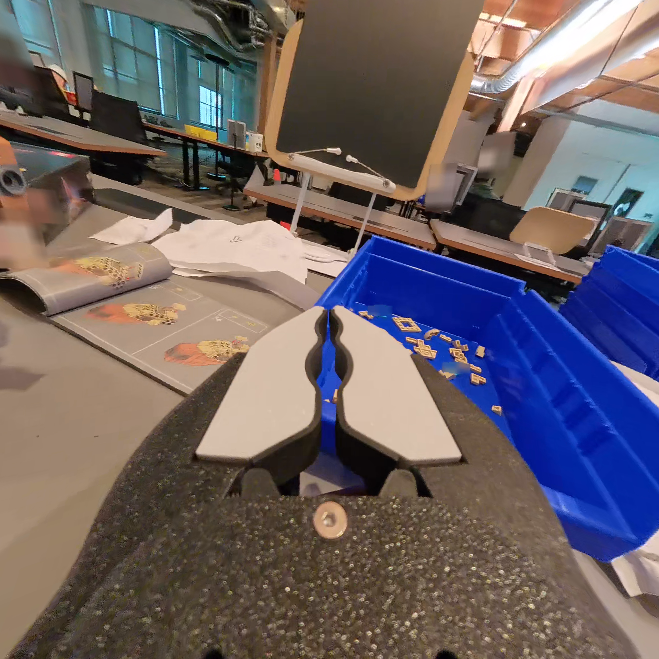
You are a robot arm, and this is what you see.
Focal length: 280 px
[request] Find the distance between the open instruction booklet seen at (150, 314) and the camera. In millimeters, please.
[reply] Roughly 285 mm from the viewpoint.
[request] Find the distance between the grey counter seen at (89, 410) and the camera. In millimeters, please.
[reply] Roughly 190 mm from the viewpoint.
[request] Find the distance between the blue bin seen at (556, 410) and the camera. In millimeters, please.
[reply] Roughly 227 mm from the viewpoint.
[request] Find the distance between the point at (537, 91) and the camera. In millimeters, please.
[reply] Roughly 4624 mm from the viewpoint.
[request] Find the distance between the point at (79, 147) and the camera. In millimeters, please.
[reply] Roughly 1789 mm from the viewpoint.
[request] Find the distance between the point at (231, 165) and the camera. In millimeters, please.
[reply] Roughly 4199 mm from the viewpoint.
